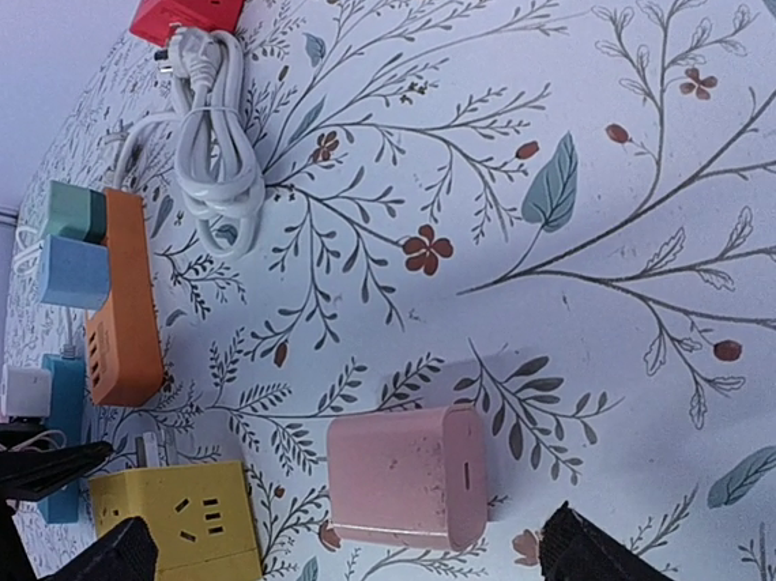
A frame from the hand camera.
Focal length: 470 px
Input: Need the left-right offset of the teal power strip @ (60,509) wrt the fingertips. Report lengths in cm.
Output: 25.9 to the left
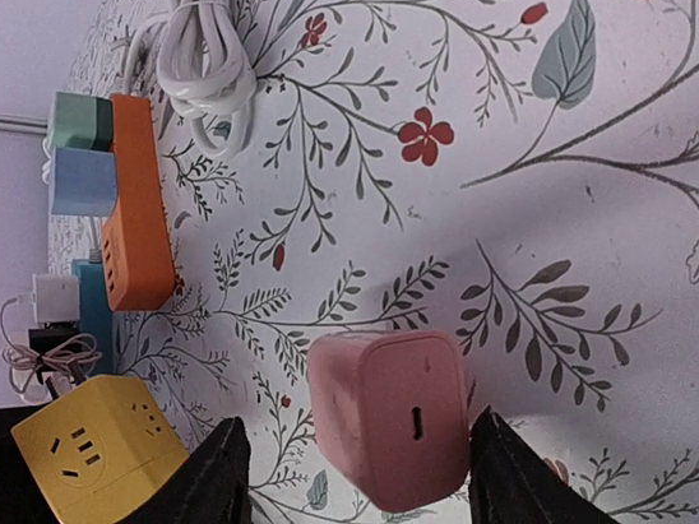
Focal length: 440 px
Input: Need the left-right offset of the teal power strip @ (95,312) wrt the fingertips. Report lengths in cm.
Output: 23.4 to the left
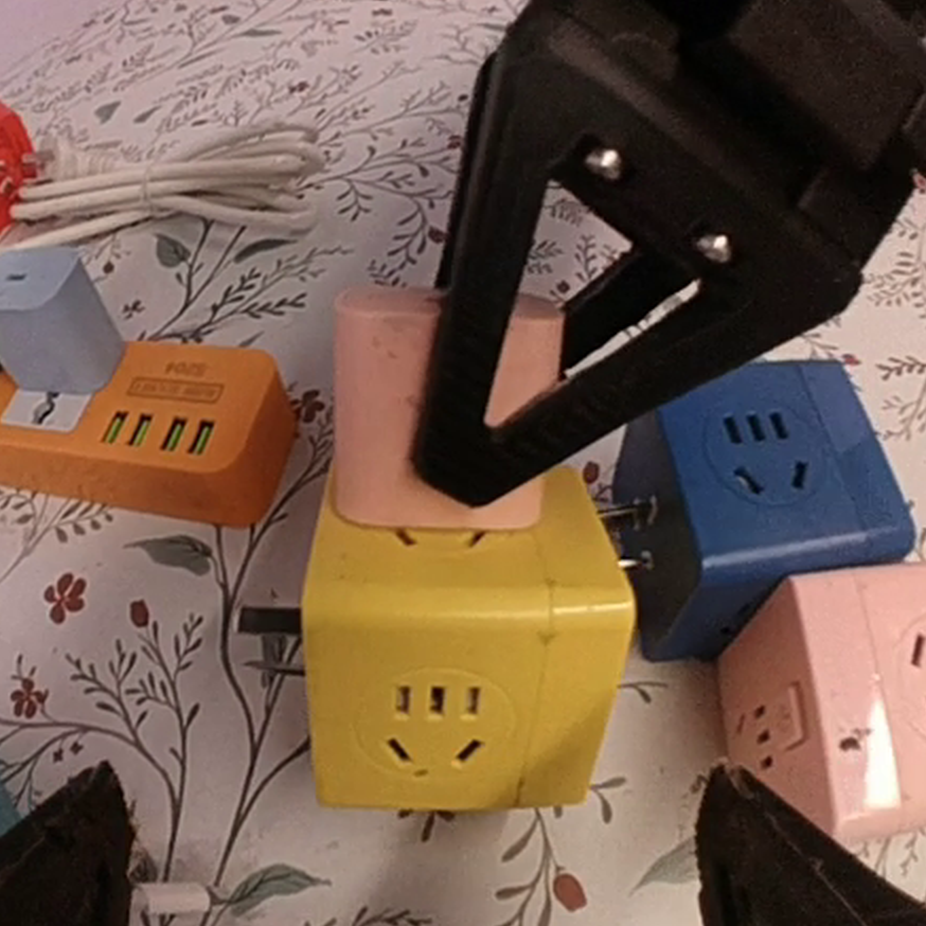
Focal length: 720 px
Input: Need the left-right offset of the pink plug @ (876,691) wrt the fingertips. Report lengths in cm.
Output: 9.3 to the right
